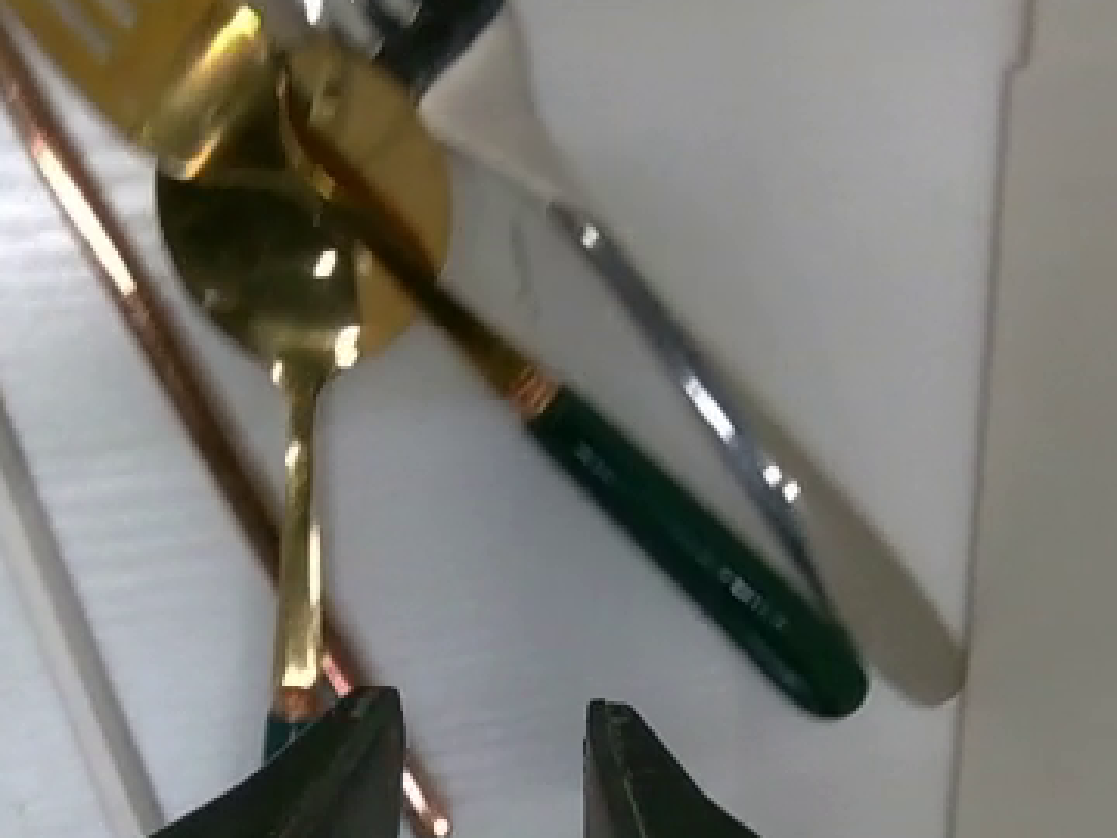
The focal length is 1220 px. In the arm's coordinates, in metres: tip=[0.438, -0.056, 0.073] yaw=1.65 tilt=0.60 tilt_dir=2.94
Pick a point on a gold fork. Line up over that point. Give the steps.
Gold fork: at (165, 48)
Going straight down, the gripper lands at: (432, 576)
Offset right in the image ≈ -0.036 m
Offset up in the image ≈ 0.080 m
Image right, in the arm's axes = (cos(yaw), sin(yaw)) = (cos(1.65), sin(1.65)) = (-0.079, 0.997)
Image up, in the arm's axes = (-sin(yaw), cos(yaw)) = (-0.997, -0.079)
Move = offset right × image right + offset up × image up = -0.036 × (-0.079, 0.997) + 0.080 × (-0.997, -0.079) = (-0.077, -0.042) m
Target = tip + move = (0.438, -0.056) + (-0.077, -0.042) = (0.361, -0.098) m
Length of the move = √((-0.077)² + (-0.042)²) = 0.088 m
Lined up to begin with (within 0.02 m)? 0.088 ≥ 0.02, so no
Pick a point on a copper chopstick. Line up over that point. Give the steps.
Copper chopstick: at (60, 169)
Going straight down, the gripper lands at: (432, 576)
Offset right in the image ≈ -0.052 m
Offset up in the image ≈ 0.064 m
Image right, in the arm's axes = (cos(yaw), sin(yaw)) = (cos(1.65), sin(1.65)) = (-0.079, 0.997)
Image up, in the arm's axes = (-sin(yaw), cos(yaw)) = (-0.997, -0.079)
Move = offset right × image right + offset up × image up = -0.052 × (-0.079, 0.997) + 0.064 × (-0.997, -0.079) = (-0.060, -0.057) m
Target = tip + move = (0.438, -0.056) + (-0.060, -0.057) = (0.378, -0.113) m
Length of the move = √((-0.060)² + (-0.057)²) = 0.083 m
Lined up to begin with (within 0.02 m)? 0.083 ≥ 0.02, so no
